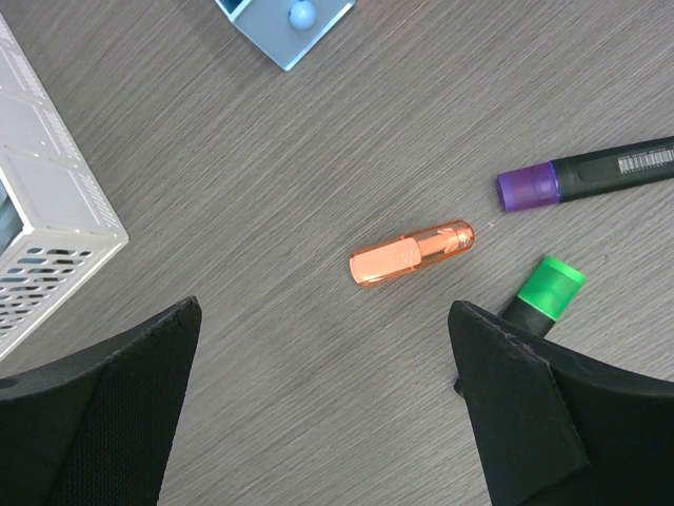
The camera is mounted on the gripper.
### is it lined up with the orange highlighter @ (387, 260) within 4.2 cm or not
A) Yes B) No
B

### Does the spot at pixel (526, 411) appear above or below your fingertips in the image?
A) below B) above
A

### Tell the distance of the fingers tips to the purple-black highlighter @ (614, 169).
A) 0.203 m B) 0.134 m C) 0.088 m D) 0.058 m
A

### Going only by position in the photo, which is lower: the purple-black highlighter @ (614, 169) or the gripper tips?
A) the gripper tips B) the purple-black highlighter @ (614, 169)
A

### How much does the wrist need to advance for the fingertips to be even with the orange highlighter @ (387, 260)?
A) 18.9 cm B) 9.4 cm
B

